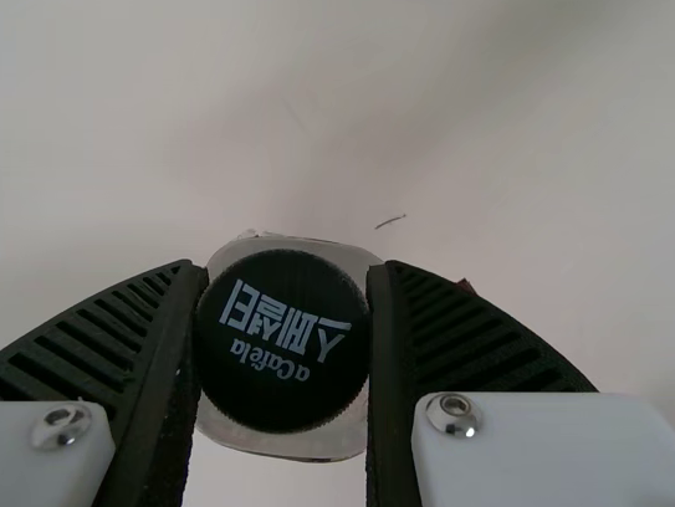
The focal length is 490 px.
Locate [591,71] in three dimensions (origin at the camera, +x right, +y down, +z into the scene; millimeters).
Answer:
(192, -138, 364)

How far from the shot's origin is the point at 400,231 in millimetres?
316

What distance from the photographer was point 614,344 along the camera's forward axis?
1.020 ft

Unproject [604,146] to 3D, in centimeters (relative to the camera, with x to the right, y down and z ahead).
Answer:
(19.1, -7.7, 34.8)

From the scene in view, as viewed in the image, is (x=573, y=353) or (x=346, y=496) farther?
(x=573, y=353)

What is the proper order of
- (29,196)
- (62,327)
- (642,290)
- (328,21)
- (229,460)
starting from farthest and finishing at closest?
1. (328,21)
2. (642,290)
3. (29,196)
4. (229,460)
5. (62,327)

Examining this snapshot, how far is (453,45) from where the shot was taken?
1.176 feet

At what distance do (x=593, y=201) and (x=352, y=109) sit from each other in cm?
17.8

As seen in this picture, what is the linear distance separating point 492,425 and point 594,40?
0.400m

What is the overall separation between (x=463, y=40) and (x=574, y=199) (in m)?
0.143

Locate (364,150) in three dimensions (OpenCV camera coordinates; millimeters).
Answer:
(18, -70, 329)

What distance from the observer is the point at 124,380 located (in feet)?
0.268

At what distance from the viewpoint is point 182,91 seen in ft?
1.073

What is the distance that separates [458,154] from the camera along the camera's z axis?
335 mm

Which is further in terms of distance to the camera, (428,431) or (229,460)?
(229,460)

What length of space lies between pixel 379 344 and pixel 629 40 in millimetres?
402

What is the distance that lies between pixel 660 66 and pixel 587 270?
0.183 m

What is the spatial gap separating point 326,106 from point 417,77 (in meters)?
0.071

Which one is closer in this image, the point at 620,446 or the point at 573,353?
the point at 620,446

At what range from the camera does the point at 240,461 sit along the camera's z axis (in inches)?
10.70

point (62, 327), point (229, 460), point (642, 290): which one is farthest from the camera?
point (642, 290)

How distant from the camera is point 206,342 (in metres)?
0.101

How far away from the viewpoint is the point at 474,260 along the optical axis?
316 millimetres
